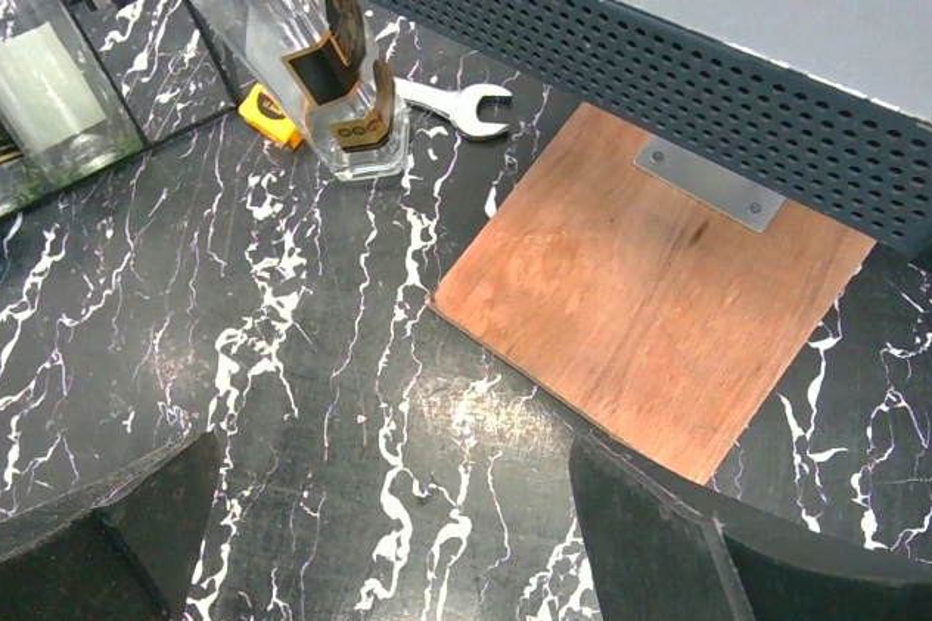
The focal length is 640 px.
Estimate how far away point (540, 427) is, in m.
0.438
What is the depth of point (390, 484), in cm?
44.7
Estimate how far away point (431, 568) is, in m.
0.429
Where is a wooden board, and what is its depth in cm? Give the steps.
Location: (649, 306)
Opposite edges: (521, 183), (785, 367)
Apparent size = √((785 - 521)² + (367 - 183)²) = 322 px
Actual size ≈ 21.6 cm
Depth = focal length · actual size / apparent size = 640 · 21.6 / 322 = 42.9 cm
